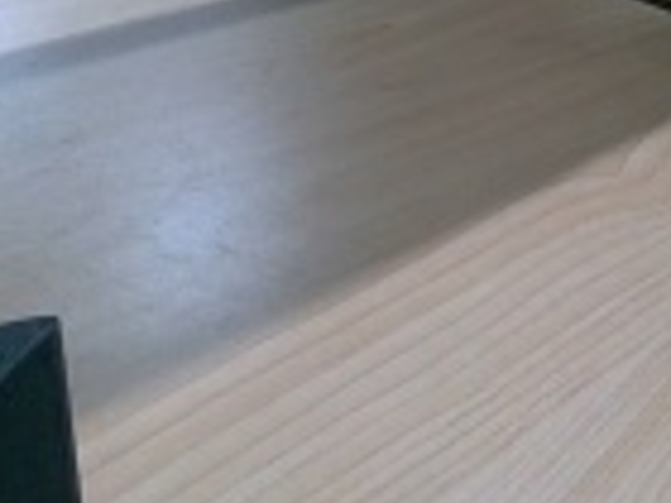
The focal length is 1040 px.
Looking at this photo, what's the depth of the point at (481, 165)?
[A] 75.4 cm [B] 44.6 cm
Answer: B
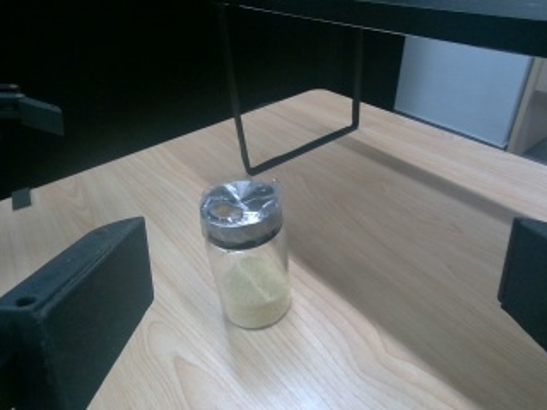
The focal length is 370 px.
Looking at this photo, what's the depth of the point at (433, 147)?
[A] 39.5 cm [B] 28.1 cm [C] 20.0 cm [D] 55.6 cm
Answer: D
